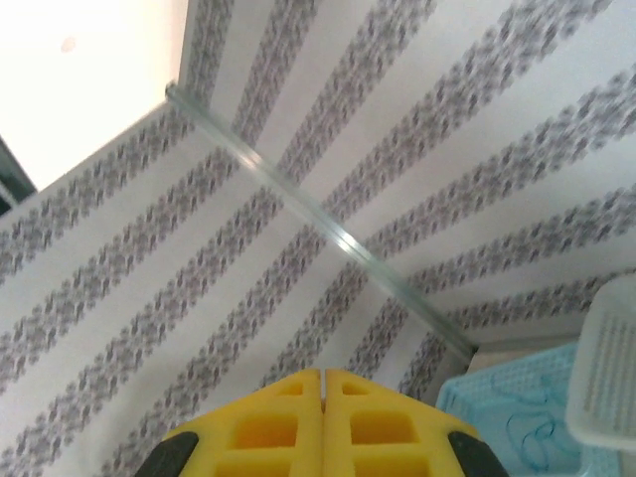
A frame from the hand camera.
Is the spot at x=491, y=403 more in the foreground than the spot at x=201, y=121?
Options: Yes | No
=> Yes
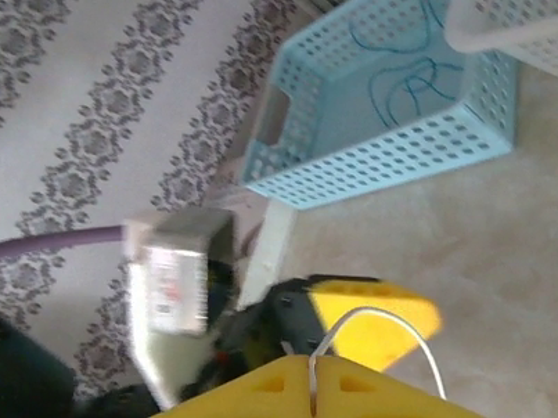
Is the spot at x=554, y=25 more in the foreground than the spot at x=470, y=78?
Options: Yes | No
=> Yes
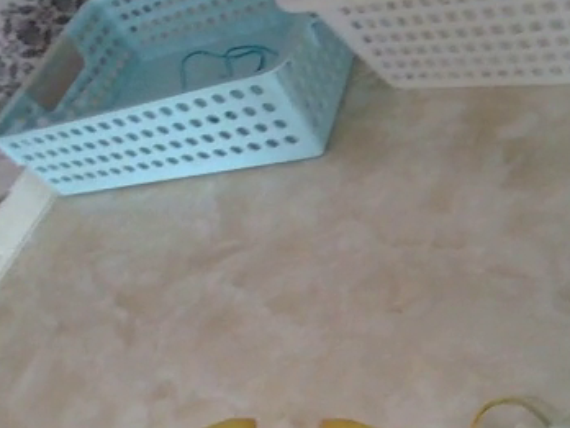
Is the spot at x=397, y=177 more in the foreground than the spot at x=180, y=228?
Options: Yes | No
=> Yes
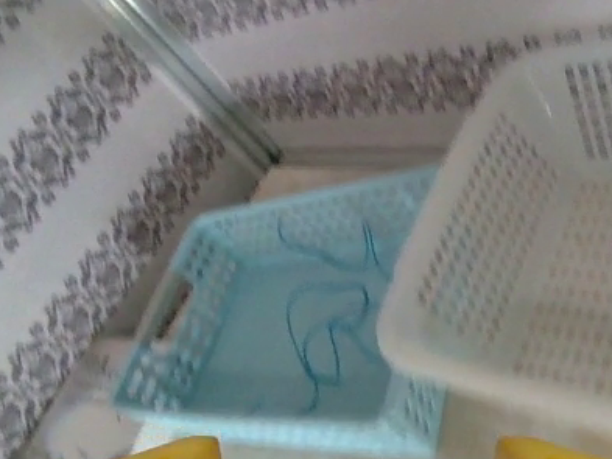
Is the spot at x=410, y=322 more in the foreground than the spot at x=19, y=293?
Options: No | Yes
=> Yes
